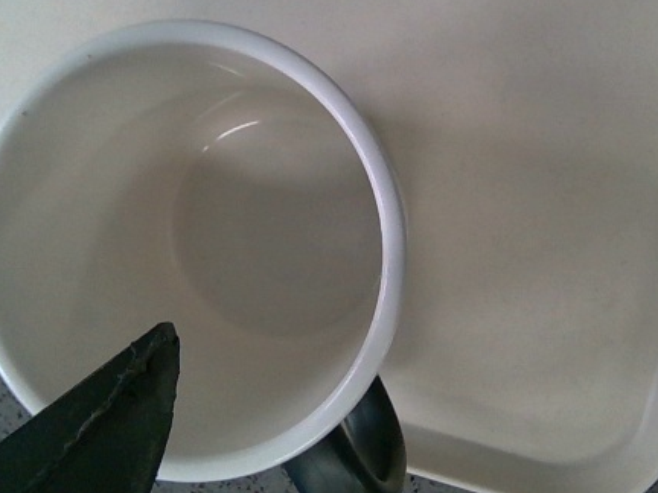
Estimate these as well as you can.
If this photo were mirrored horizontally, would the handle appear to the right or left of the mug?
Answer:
left
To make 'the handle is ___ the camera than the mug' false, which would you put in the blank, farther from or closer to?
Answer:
farther from
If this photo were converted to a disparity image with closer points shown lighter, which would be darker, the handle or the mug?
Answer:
the mug
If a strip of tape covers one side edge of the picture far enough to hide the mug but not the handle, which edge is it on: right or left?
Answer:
left
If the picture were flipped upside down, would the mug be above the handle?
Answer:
no
